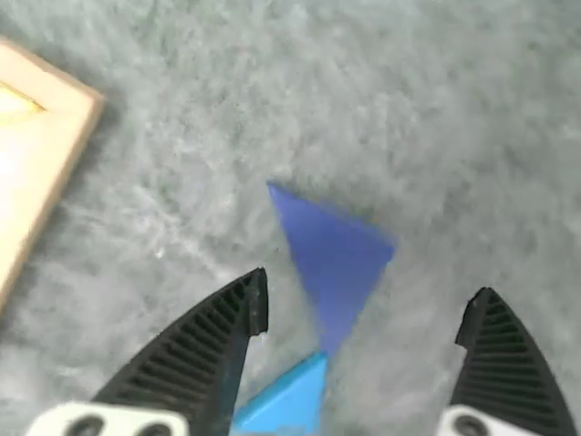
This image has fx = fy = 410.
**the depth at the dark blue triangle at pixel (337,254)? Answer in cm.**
around 13.8 centimetres

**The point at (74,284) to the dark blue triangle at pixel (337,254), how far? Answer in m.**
around 0.091 metres

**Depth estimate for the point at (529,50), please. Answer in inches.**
around 5.2 inches

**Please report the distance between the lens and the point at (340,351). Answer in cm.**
around 15.7 centimetres

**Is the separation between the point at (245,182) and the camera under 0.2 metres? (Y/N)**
Y

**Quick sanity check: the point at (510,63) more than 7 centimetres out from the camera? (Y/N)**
Y

